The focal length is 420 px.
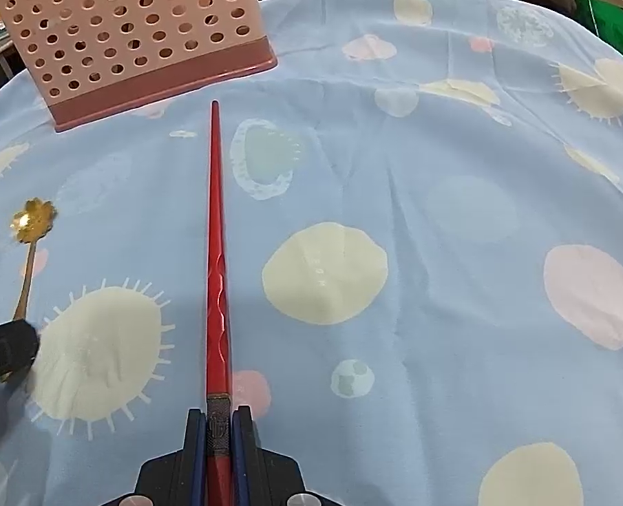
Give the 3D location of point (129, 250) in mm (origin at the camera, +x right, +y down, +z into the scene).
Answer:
(-81, -3, 179)

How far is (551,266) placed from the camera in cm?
14.8

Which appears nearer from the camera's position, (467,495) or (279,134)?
(467,495)

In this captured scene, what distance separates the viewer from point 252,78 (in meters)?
0.289

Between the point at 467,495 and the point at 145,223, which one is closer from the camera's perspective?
the point at 467,495

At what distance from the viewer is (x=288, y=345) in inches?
5.46

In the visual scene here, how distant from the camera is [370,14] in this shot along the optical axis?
0.331m

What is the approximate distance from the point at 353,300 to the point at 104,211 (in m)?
0.137

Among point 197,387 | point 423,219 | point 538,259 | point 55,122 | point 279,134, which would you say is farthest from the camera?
point 55,122

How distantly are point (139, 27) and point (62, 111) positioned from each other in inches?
3.78

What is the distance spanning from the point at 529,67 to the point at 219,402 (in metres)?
0.282

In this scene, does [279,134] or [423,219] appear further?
[279,134]

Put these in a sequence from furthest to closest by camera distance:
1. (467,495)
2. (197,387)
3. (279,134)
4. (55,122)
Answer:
(55,122)
(279,134)
(197,387)
(467,495)

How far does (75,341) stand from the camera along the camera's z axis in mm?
147

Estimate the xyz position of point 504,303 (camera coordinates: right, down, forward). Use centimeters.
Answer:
(6.9, 1.5, 14.0)

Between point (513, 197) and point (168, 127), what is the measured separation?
19.9 centimetres

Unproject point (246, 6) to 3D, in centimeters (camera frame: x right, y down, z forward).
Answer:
(-3.6, -17.7, 26.6)

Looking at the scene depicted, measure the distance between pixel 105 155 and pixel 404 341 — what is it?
21.1cm

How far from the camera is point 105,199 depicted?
21.0 centimetres

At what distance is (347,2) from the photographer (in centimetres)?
33.6

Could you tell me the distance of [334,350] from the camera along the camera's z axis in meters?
0.136

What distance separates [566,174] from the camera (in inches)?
6.79
